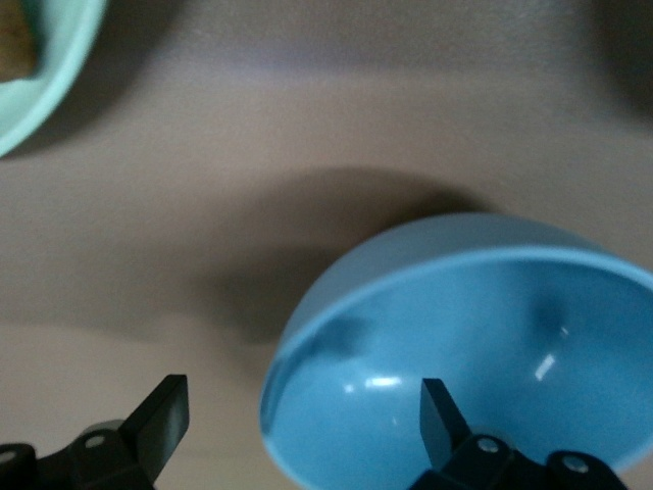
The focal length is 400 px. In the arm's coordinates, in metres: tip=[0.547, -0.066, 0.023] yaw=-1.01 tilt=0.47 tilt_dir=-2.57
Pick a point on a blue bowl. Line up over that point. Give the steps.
Blue bowl: at (513, 310)
Going straight down, the gripper lands at: (304, 399)
Error right in the picture ≈ 0.087 m
Error up in the picture ≈ 0.032 m
Picture right, in the arm's axes = (cos(yaw), sin(yaw)) = (cos(-1.01), sin(-1.01)) = (0.532, -0.847)
Picture up, in the arm's axes = (-sin(yaw), cos(yaw)) = (0.847, 0.532)
Move = error right × picture right + error up × picture up = 0.087 × (0.532, -0.847) + 0.032 × (0.847, 0.532) = (0.073, -0.057) m
Goal = tip + move = (0.547, -0.066) + (0.073, -0.057) = (0.620, -0.123) m
Distance to move = √(0.073² + (-0.057)²) = 0.093 m
Lined up to begin with (within 0.02 m)? 0.093 ≥ 0.02, so no
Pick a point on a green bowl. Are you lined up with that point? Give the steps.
Green bowl: at (64, 25)
Going straight down, the gripper lands at: (304, 399)
Error right in the picture ≈ -0.057 m
Error up in the picture ≈ 0.136 m
Picture right, in the arm's axes = (cos(yaw), sin(yaw)) = (cos(-1.01), sin(-1.01)) = (0.532, -0.847)
Picture up, in the arm's axes = (-sin(yaw), cos(yaw)) = (0.847, 0.532)
Move = error right × picture right + error up × picture up = -0.057 × (0.532, -0.847) + 0.136 × (0.847, 0.532) = (0.085, 0.121) m
Goal = tip + move = (0.547, -0.066) + (0.085, 0.121) = (0.632, 0.055) m
Distance to move = √(0.085² + 0.121²) = 0.148 m
Lined up (within 0.02 m)? 0.148 ≥ 0.02, so no
